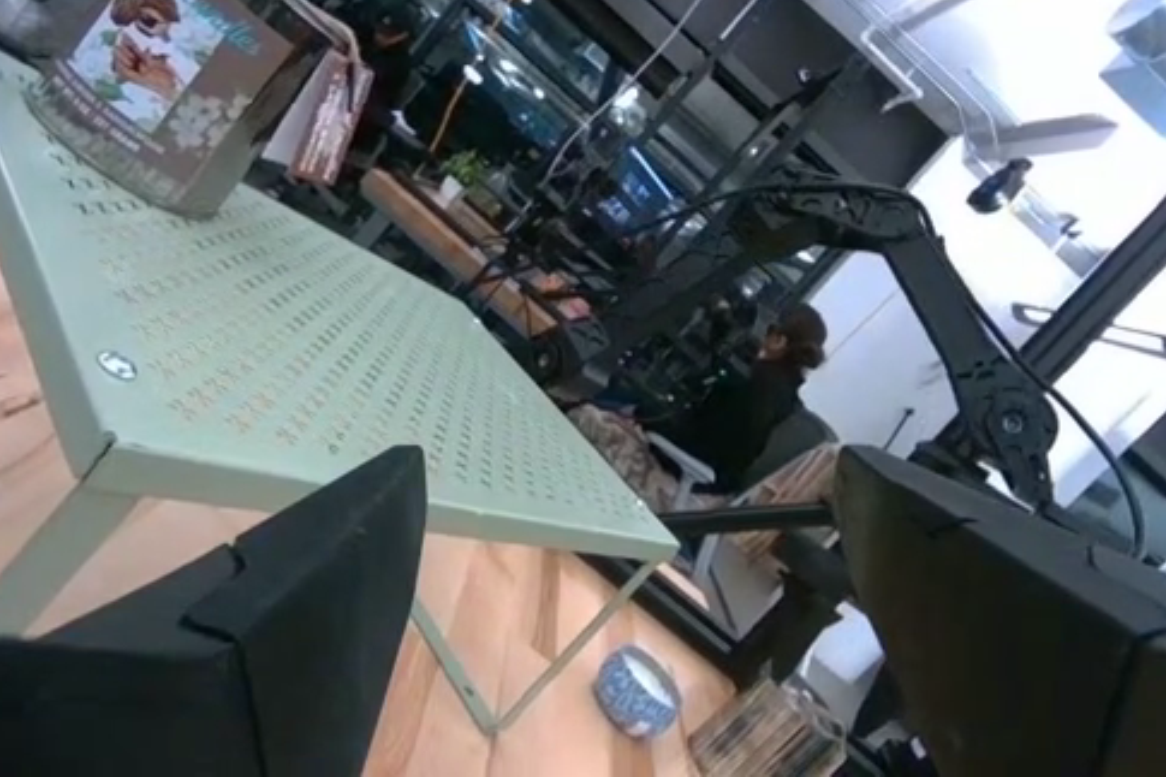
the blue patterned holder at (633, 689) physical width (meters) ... 0.067
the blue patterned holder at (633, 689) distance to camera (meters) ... 0.580
